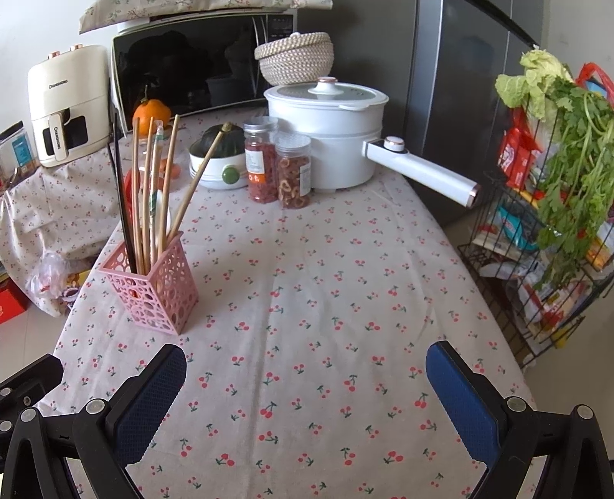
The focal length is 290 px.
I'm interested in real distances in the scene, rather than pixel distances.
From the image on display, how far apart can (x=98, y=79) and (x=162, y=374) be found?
0.777 m

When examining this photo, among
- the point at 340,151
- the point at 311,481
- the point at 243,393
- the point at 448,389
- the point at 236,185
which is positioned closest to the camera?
the point at 448,389

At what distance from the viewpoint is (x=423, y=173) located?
41.4 centimetres

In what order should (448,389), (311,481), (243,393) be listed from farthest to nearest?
(243,393) > (311,481) > (448,389)

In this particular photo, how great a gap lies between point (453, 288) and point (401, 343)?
0.413ft

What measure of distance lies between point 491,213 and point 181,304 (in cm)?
62.9

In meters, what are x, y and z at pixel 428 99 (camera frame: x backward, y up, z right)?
(-0.546, 0.368, 0.276)

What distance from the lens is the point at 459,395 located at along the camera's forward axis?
0.217 ft

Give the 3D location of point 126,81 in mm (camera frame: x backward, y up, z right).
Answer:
(-443, 389, -402)

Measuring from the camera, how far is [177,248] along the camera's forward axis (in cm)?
29.0

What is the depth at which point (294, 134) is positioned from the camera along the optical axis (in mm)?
449

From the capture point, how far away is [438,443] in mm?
208

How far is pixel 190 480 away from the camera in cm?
18.3

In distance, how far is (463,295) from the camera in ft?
1.141

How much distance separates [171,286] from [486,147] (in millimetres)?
1038

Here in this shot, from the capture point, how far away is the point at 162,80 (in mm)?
495

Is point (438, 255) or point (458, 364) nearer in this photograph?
point (458, 364)

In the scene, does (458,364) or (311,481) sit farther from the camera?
(311,481)

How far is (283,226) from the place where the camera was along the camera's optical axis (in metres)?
0.458

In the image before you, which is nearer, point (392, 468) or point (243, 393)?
point (392, 468)

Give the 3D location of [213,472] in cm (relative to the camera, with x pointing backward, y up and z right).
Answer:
(-19.3, -19.1, -8.5)

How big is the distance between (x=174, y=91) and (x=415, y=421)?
0.748 metres

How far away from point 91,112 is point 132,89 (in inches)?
5.56
